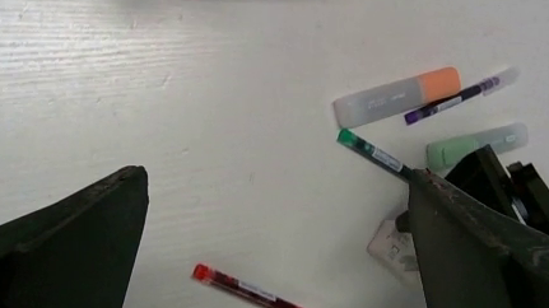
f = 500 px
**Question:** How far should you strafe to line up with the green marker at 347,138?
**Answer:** 44mm right.

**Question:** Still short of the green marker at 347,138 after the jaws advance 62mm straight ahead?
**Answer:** Yes.

